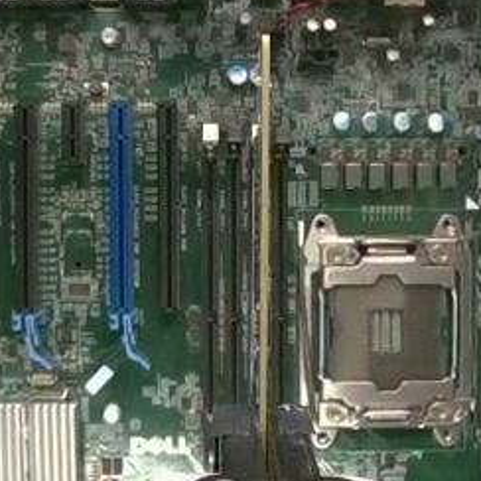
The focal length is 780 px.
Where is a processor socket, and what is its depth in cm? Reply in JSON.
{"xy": [387, 300], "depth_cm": 33.9}
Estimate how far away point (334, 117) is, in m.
0.333
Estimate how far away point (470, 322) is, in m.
0.341
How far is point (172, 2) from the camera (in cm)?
33.3
